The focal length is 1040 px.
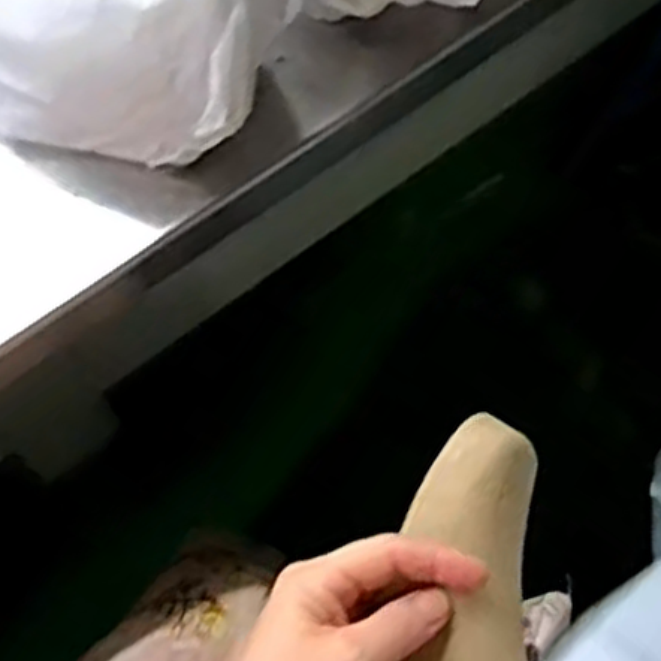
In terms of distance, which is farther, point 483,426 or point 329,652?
point 483,426

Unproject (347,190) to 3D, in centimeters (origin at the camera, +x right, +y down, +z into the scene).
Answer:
(1.8, -14.2, 106.1)

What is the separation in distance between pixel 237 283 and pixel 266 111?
1.675 ft

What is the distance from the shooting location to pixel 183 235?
516 millimetres

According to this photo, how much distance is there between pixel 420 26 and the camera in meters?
0.58

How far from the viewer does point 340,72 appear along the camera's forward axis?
552mm

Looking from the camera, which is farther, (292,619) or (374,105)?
(374,105)

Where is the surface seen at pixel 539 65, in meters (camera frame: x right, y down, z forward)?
(0.222, -0.283, 1.107)

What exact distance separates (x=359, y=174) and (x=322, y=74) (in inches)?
19.71

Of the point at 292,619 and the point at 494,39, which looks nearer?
the point at 292,619

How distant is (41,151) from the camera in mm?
524

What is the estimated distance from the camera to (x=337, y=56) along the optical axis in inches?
21.78

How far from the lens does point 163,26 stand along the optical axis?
0.43 m

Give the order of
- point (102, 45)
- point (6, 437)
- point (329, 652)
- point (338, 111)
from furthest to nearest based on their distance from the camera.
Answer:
point (6, 437), point (338, 111), point (102, 45), point (329, 652)

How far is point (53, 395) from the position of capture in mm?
977

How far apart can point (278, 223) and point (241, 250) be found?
0.05 m

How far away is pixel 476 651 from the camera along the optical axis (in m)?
0.44

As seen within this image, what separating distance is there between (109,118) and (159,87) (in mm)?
38

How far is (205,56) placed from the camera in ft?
1.43

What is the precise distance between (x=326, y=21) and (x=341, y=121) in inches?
2.21

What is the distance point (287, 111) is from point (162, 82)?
4.44 inches

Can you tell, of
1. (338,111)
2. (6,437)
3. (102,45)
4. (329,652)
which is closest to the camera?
(329,652)

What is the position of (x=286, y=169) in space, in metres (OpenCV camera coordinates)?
(-0.023, -0.082, 0.535)
